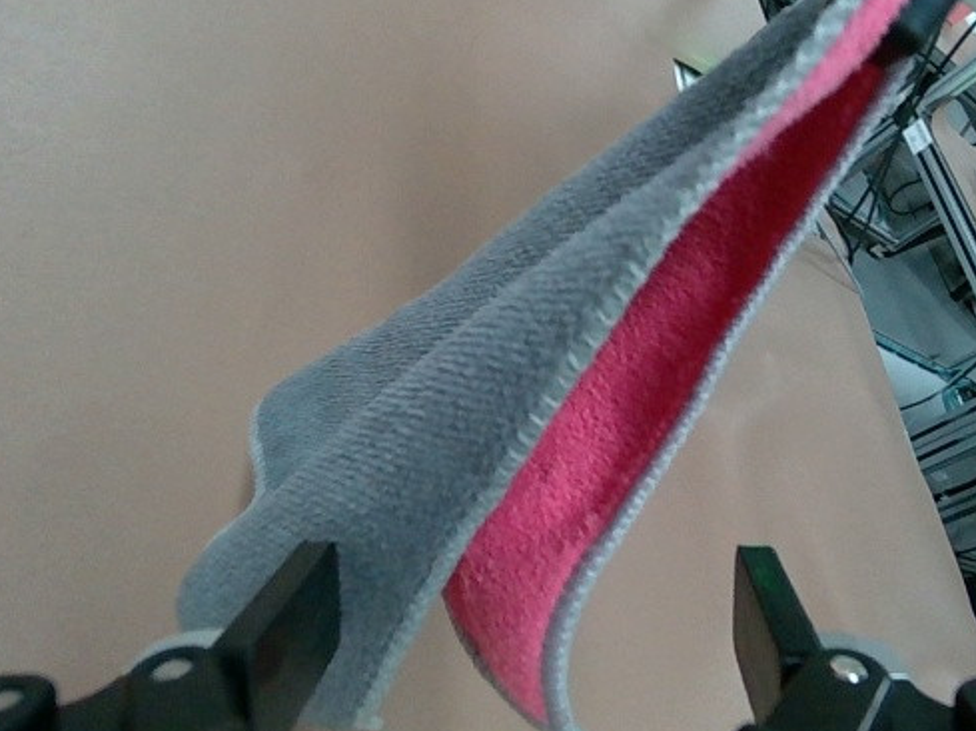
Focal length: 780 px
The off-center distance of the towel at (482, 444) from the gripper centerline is 0.9 cm to the left.
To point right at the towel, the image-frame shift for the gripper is up.
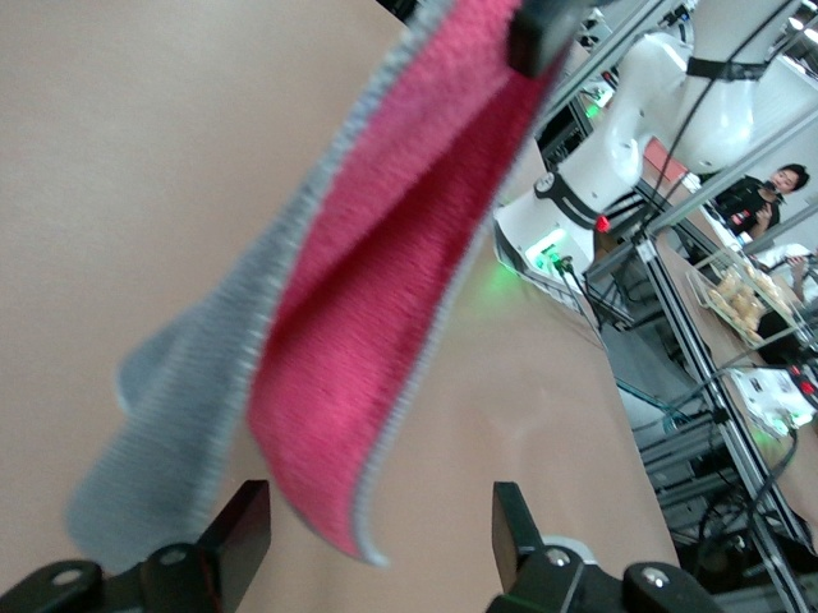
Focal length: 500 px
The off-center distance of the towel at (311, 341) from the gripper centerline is 1.8 cm to the left.
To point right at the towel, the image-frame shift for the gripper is up.
